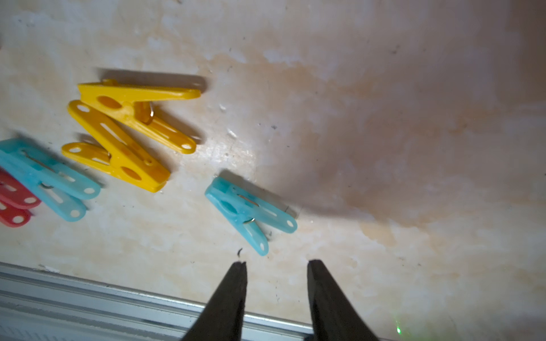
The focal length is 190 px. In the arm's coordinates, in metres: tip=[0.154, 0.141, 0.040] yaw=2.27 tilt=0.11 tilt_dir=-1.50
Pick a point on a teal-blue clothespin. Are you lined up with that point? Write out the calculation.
Teal-blue clothespin: at (245, 213)
Where the gripper would land: (279, 228)
Gap right in the picture ≈ -0.018 m
Gap up in the picture ≈ 0.019 m
Picture right, in the arm's axes = (cos(yaw), sin(yaw)) = (cos(2.27), sin(2.27)) = (-0.644, 0.765)
Picture up, in the arm's axes = (-sin(yaw), cos(yaw)) = (-0.765, -0.644)
Move = gap right × picture right + gap up × picture up = -0.018 × (-0.644, 0.765) + 0.019 × (-0.765, -0.644) = (-0.003, -0.026) m
Goal = tip + move = (0.154, 0.141) + (-0.003, -0.026) = (0.151, 0.115) m
Length of the move = √((-0.003)² + (-0.026)²) = 0.026 m
Lined up (within 0.02 m)? 0.026 ≥ 0.02, so no
